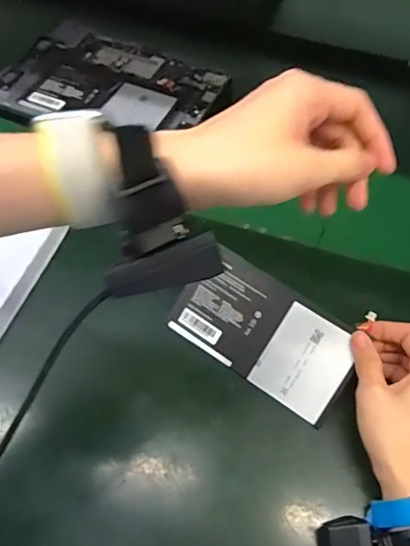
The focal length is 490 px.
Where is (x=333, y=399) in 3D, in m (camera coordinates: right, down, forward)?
(0.111, 0.109, 0.394)

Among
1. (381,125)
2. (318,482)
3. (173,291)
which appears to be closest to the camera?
(381,125)

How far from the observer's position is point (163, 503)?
39.8 cm

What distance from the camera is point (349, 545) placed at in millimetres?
304

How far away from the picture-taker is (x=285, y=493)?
38.1 centimetres

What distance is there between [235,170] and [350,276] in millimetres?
250

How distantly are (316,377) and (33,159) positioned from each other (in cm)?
26.7

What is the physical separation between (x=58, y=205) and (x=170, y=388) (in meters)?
0.223

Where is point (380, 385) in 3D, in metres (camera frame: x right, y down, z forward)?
(0.131, 0.084, 0.339)

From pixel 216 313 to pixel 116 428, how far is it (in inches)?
5.32

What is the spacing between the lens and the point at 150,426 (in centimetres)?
43.2

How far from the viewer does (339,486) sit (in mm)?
370

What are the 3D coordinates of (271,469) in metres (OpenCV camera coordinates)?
(0.057, 0.169, 0.394)

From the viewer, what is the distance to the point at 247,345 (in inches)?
17.05

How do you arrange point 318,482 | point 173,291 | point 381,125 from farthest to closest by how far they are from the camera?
point 173,291 > point 318,482 > point 381,125

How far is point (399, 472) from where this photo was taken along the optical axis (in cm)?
31.7

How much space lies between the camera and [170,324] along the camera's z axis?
1.521ft

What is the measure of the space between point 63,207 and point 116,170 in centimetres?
3.7

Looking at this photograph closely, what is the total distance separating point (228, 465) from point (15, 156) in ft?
0.932

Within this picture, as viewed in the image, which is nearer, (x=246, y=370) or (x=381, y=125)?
(x=381, y=125)

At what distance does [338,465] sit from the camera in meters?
0.378

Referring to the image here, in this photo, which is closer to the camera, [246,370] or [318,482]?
[318,482]

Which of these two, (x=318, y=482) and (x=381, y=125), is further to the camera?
(x=318, y=482)
